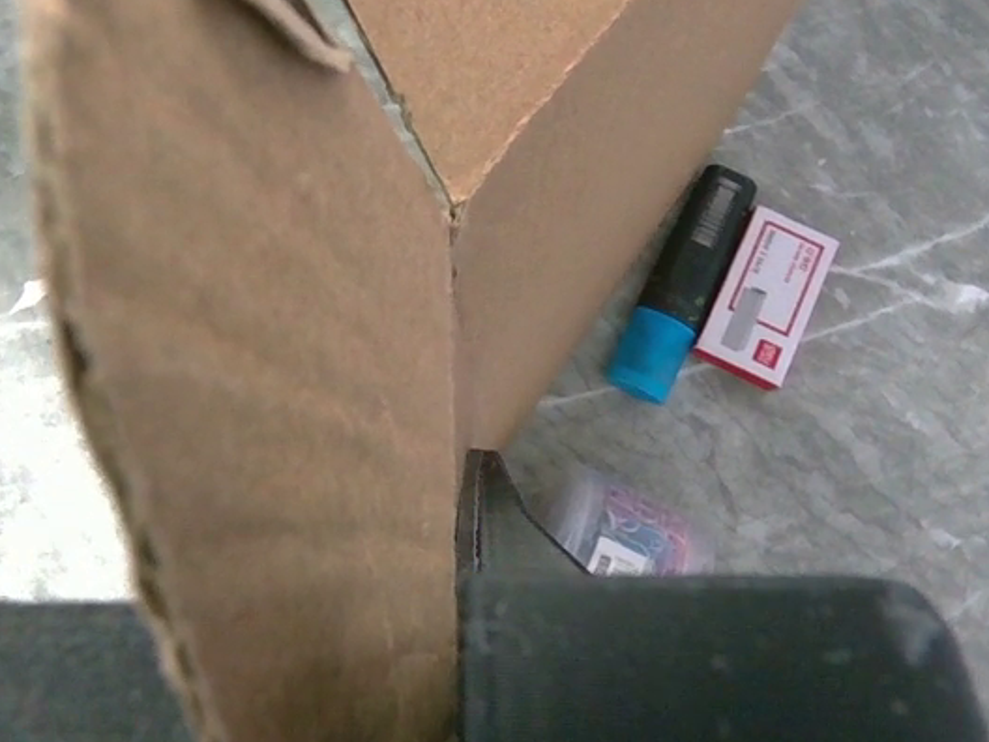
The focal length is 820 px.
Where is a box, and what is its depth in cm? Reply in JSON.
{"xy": [761, 311], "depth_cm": 32.8}
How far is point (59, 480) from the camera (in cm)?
32.0
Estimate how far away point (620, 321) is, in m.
0.34
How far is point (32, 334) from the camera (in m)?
0.33
